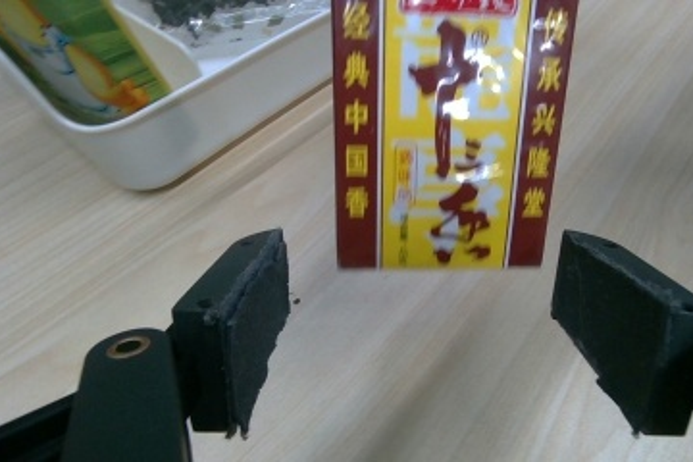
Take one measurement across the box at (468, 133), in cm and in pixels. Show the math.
Physical size ≈ 5.8 cm
Opposite edges: (335, 133), (559, 133)
Size in pixels = 559 − 335 = 224 px
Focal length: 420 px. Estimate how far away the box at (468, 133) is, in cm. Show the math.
Depth = focal length × physical size ÷ size in pixels = 420 × 5.8 ÷ 224 = 10.9 cm
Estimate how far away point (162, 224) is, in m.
0.209
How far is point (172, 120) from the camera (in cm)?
19.4
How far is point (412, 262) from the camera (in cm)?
11.7
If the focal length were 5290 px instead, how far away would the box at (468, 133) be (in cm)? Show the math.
Depth = focal length × physical size ÷ size in pixels = 5290 × 5.8 ÷ 224 = 137.0 cm
